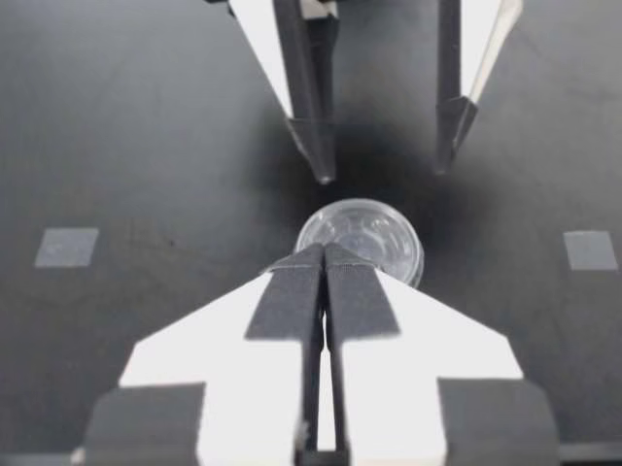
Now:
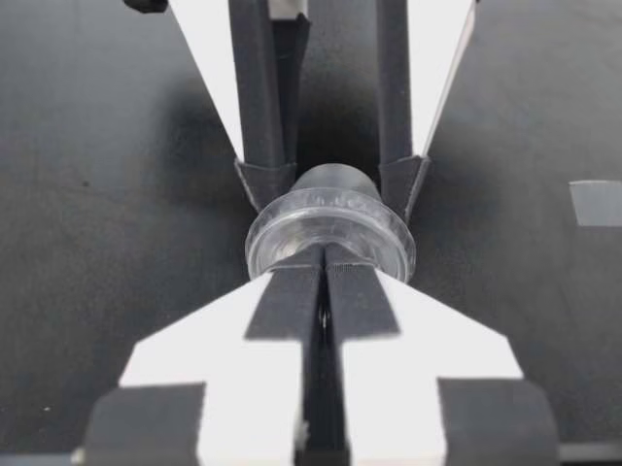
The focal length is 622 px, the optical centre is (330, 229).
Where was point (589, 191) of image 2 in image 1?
[581, 240]
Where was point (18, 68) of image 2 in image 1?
[113, 150]
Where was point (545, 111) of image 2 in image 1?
[544, 173]
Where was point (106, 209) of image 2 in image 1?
[187, 262]
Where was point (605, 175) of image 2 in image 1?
[595, 226]
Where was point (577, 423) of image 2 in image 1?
[571, 431]
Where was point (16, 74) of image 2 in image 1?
[111, 155]
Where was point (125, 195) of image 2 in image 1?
[202, 251]
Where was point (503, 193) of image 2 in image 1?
[509, 243]
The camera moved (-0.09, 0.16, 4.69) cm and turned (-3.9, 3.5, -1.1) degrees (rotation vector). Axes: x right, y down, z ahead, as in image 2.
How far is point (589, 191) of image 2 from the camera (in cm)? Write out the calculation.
Match in image 1: (581, 240)
Lens distortion: small
Corrected for the turn = (581, 240) rotated by (3.9, -3.5, 1.1) degrees = (538, 202)
Parallax in x = 538 - 589 = -51 px
Pixels from centre = 538 - 330 = 208 px
Depth = (focal length · move right - pixels from centre · move ahead) / parallax = (622 · (-0.09) - 208 · 4.69) / (-51) = (-55.98 - 975.52) / (-51) = -1031.5 / (-51) = 20.2 cm
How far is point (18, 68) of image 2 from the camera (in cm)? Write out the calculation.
Match in image 1: (113, 150)
Lens distortion: small
Corrected for the turn = (113, 150) rotated by (3.9, -3.5, 1.1) degrees = (69, 99)
Parallax in x = 69 - 18 = 51 px
Pixels from centre = 69 - 330 = -261 px
Depth = (focal length · move right - pixels from centre · move ahead) / parallax = (622 · (-0.09) - (-261) · 4.69) / 51 = (-55.98 - (-1224.09)) / 51 = 1168.11 / 51 = 22.9 cm
